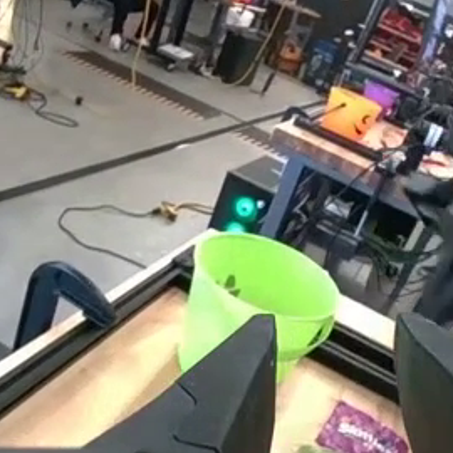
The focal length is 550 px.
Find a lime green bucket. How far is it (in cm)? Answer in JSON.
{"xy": [257, 277], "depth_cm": 58.8}
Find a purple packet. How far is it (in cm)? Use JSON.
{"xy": [353, 435], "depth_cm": 52.5}
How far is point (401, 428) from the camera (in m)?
0.574
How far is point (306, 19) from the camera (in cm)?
518.1
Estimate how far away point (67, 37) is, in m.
5.208
